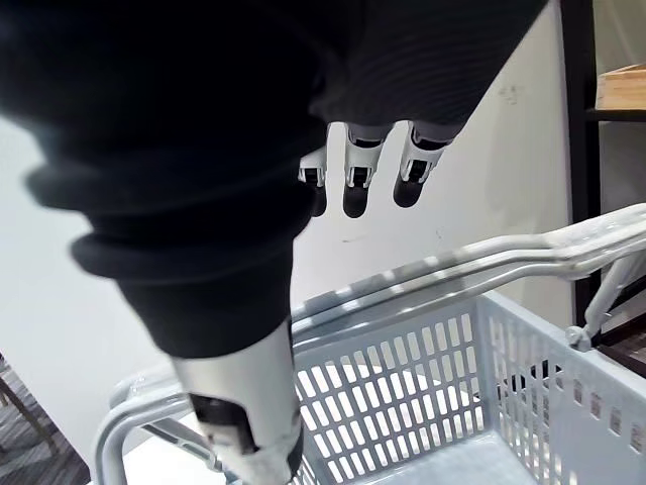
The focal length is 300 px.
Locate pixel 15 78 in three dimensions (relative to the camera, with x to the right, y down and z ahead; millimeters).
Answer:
(-52, -31, 52)

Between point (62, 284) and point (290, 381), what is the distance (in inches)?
20.42

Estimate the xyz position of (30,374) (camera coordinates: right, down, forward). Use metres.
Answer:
(-0.452, 0.190, 0.478)

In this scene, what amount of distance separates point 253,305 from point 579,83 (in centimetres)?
69.9

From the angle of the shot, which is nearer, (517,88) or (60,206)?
(60,206)

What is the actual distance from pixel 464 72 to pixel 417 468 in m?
0.381

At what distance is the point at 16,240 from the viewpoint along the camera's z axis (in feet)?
1.450

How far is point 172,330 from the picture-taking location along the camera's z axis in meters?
0.085

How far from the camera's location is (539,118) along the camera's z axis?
1.798 ft

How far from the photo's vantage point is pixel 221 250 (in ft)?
0.227

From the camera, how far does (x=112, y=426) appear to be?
0.579ft

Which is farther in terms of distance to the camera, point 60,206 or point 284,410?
point 284,410

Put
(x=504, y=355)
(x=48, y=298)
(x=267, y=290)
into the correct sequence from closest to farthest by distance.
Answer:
1. (x=267, y=290)
2. (x=504, y=355)
3. (x=48, y=298)

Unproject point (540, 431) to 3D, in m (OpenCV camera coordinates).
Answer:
(0.203, 0.160, 0.274)

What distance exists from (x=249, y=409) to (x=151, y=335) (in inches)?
1.51

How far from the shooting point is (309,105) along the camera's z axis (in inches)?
2.99

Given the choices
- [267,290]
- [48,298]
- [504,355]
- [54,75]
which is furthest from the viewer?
[48,298]

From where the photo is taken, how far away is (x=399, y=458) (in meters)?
0.336

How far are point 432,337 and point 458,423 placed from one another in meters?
0.129

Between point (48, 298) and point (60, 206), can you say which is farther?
point (48, 298)

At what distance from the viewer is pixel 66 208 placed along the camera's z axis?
6.8 cm

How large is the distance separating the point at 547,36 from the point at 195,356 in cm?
73.4

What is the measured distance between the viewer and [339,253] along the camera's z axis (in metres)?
0.541
